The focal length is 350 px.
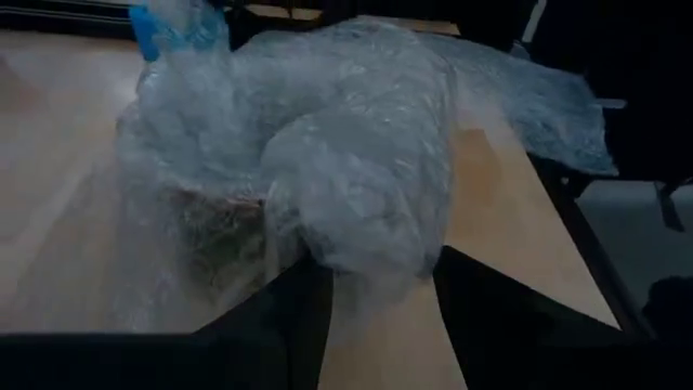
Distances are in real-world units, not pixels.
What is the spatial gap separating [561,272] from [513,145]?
149 millimetres

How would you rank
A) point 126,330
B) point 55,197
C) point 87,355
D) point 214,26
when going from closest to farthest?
point 87,355 → point 126,330 → point 55,197 → point 214,26

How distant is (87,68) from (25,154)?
5.93 inches

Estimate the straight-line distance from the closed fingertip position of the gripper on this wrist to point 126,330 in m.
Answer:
0.15

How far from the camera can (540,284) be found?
228 mm

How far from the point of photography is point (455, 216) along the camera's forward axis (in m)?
0.27

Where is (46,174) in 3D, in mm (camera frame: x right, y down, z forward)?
(-226, -17, 259)

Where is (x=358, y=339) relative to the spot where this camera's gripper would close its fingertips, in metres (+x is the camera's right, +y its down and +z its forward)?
(-0.005, 0.058, 0.081)

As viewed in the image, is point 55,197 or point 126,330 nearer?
point 126,330

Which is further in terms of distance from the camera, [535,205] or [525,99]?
[525,99]

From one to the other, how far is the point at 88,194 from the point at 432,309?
24.9cm

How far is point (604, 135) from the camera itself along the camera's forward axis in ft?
1.22

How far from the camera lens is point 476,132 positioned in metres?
0.36

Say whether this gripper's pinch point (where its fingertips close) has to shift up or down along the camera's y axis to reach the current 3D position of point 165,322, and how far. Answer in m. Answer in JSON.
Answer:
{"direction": "down", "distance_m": 0.047}

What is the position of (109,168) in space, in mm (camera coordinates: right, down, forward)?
(-185, -23, 269)

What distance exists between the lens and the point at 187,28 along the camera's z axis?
34.5cm

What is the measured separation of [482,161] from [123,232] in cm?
29.0

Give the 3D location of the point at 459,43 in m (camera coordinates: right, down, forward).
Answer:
(0.133, -0.186, 0.420)

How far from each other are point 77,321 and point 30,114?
23.7 centimetres

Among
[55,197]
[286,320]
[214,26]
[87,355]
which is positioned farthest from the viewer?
[214,26]

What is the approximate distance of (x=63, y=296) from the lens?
193mm

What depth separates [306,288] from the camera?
7.4cm

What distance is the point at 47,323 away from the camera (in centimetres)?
18.2

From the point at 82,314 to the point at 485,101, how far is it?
38.7 cm

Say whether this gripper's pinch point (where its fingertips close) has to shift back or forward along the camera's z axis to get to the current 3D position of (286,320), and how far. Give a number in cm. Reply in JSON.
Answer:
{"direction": "back", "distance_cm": 4.9}

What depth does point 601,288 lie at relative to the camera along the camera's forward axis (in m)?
0.23
